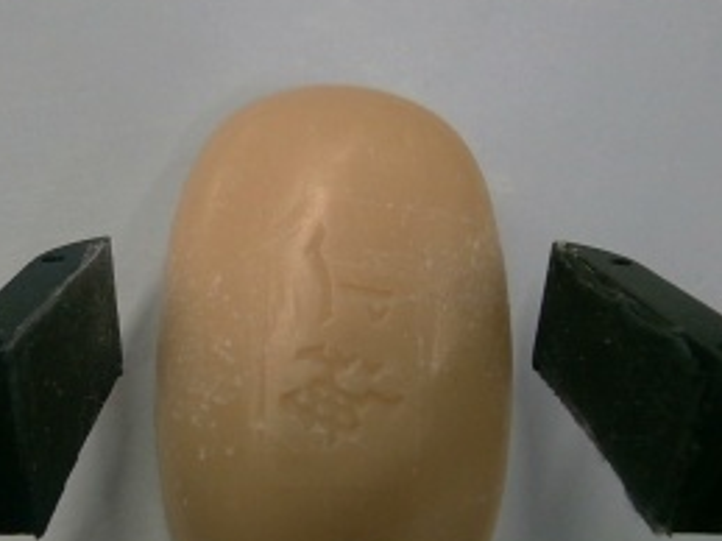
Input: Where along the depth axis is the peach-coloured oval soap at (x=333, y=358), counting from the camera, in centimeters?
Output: It's about 8.1 cm away.
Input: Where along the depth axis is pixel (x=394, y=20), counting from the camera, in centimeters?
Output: It's about 13.8 cm away.
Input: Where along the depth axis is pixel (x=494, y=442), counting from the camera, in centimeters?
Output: It's about 9.0 cm away.
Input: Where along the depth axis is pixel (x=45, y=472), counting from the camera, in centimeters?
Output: It's about 7.2 cm away.
